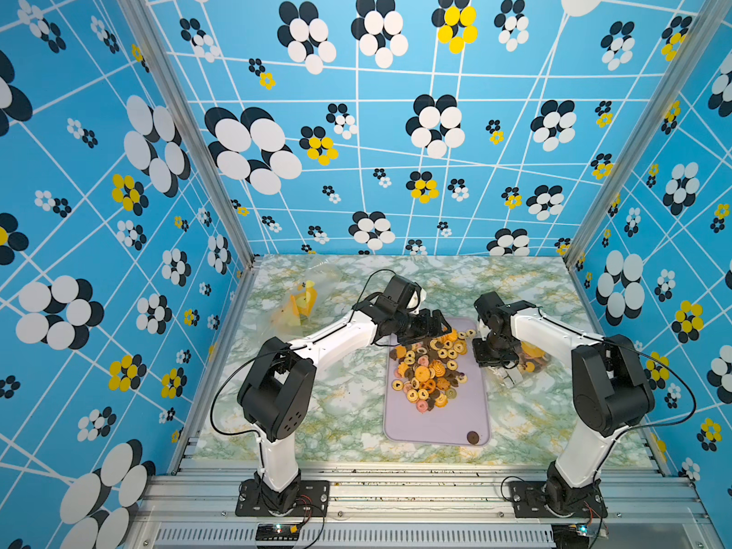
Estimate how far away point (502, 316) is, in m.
0.710
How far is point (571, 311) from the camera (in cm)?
108.1
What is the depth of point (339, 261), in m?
1.221
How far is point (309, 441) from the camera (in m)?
0.836
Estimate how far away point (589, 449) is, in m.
0.563
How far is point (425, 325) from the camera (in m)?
0.779
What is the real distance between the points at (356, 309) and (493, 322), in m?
0.300
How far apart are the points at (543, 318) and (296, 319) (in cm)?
66.3
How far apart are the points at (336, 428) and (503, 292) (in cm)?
67.9
